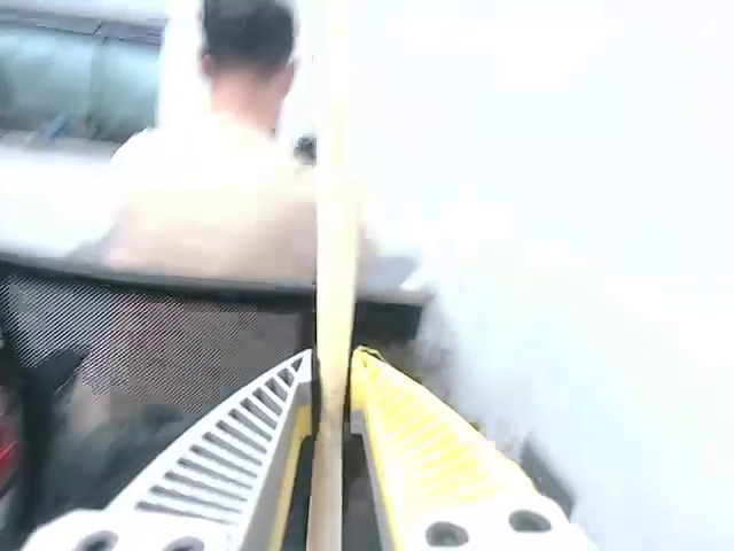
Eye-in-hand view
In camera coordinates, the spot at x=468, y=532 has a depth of 2.8 inches.
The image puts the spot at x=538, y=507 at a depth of 2.9 inches.
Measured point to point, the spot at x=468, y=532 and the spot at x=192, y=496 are 1.6 inches apart.
